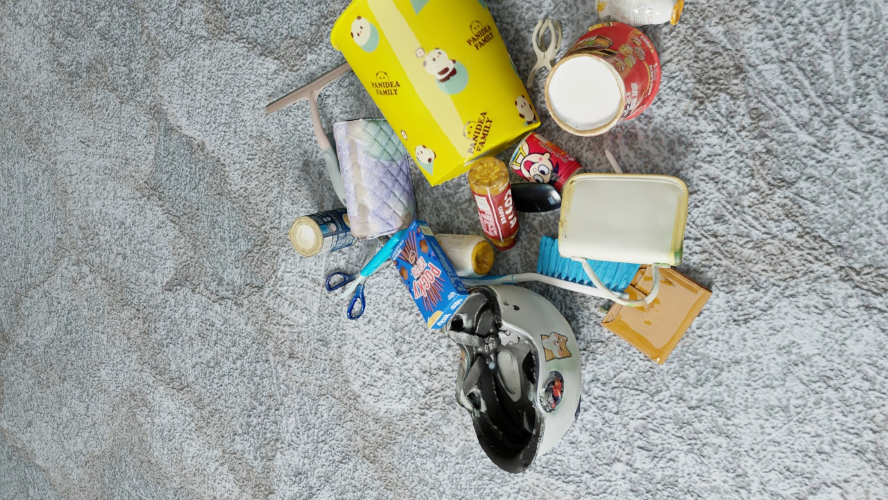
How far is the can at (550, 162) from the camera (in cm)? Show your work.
Edge pixels: (525, 137), (579, 172)
Physical size ~ 9.6 cm
Size in the image = sqrt((579 - 525)**2 + (172 - 137)**2) = 64 px
Focal length ~ 640 px
Distance = focal length * physical size / size in the image = 640 * 9.6 / 64 = 96.0 cm
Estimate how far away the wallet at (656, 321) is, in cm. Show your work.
Edge pixels: (680, 273), (630, 345)
Physical size ~ 12.7 cm
Size in the image = sqrt((680 - 630)**2 + (345 - 273)**2) = 88 px
Distance = focal length * physical size / size in the image = 640 * 12.7 / 88 = 92.4 cm
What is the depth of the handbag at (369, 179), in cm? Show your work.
Edge pixels: (366, 118), (385, 235)
Physical size ~ 19.6 cm
Size in the image = sqrt((385 - 366)**2 + (235 - 118)**2) = 119 px
Distance = focal length * physical size / size in the image = 640 * 19.6 / 119 = 105.4 cm
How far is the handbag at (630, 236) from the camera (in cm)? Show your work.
Edge pixels: (622, 173), (622, 305)
Physical size ~ 17.8 cm
Size in the image = 305 - 173 = 132 px
Distance = focal length * physical size / size in the image = 640 * 17.8 / 132 = 86.3 cm
